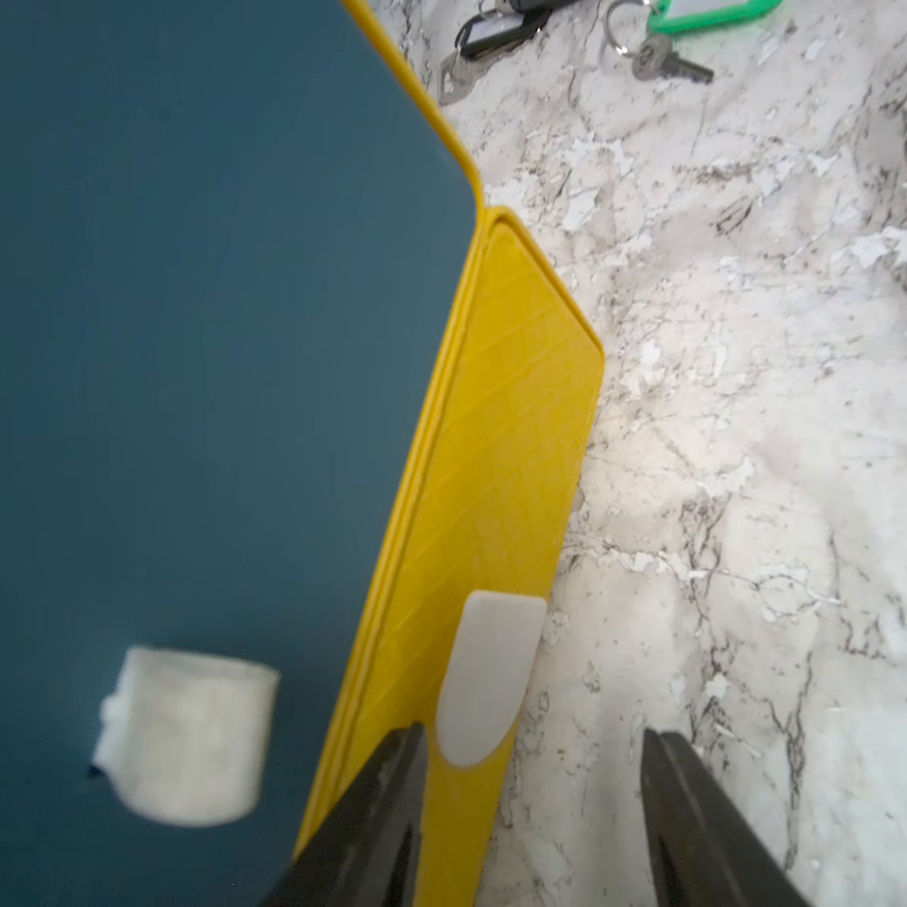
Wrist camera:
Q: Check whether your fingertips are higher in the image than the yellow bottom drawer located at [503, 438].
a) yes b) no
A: b)
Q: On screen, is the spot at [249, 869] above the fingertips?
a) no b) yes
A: a)
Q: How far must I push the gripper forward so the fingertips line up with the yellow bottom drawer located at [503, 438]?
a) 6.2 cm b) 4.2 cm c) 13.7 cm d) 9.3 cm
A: b)
